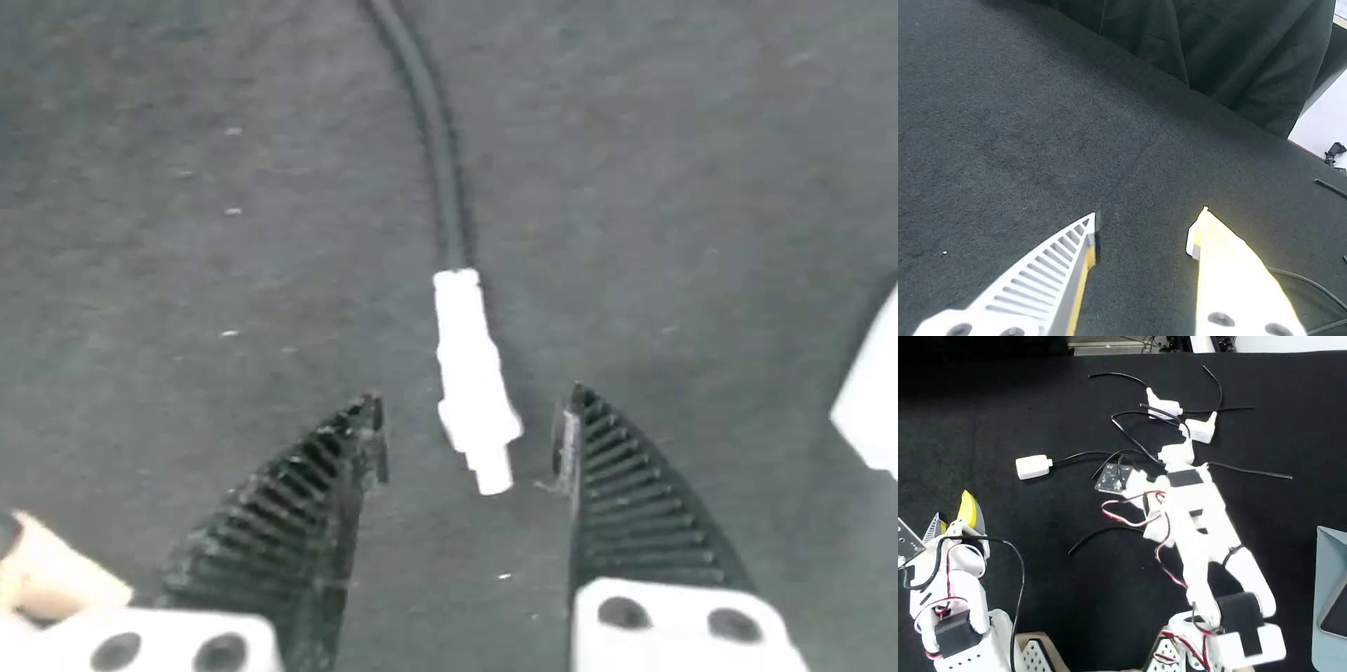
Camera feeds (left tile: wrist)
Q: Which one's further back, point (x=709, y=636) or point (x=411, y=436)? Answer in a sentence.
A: From the camera's viewpoint, the farther of point (x=709, y=636) and point (x=411, y=436) is point (x=411, y=436).
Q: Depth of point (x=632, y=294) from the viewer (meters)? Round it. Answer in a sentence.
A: The distance from the camera to point (x=632, y=294) comes out to 0.15 metres.
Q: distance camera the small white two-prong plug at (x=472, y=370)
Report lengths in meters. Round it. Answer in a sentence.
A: The distance from the camera to the small white two-prong plug at (x=472, y=370) comes out to 0.15 metres.
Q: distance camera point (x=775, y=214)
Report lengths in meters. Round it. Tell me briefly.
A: Looking through the camera, point (x=775, y=214) is about 0.14 metres away.
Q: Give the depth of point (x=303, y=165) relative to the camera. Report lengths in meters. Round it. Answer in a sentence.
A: From the viewpoint of this photo, point (x=303, y=165) is 0.14 metres away.
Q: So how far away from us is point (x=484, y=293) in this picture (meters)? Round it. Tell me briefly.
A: The camera is separated from point (x=484, y=293) by 0.15 metres.
